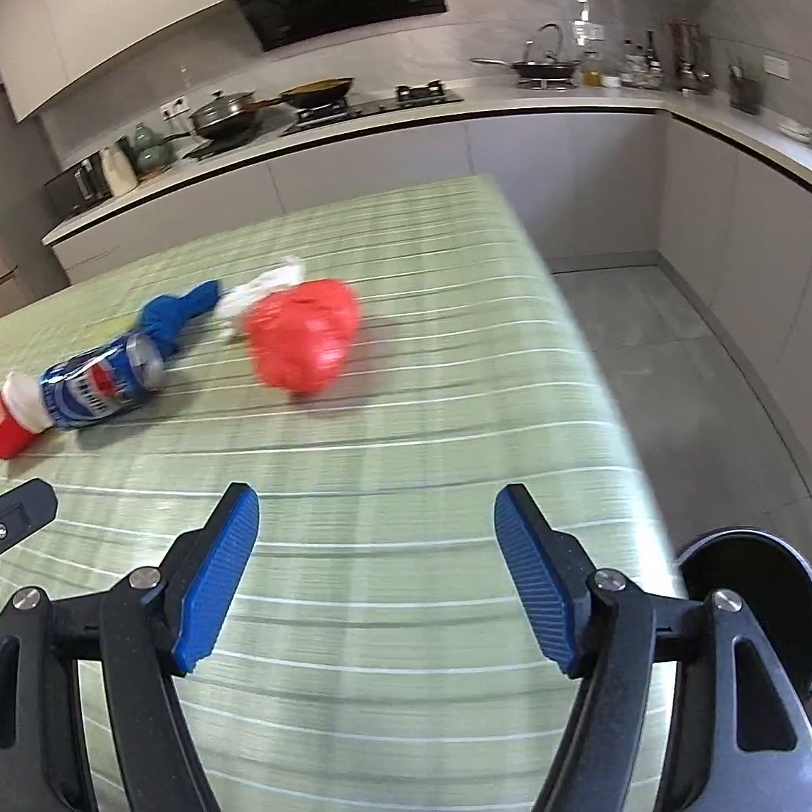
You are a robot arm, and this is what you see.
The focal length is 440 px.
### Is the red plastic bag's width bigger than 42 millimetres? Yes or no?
Yes.

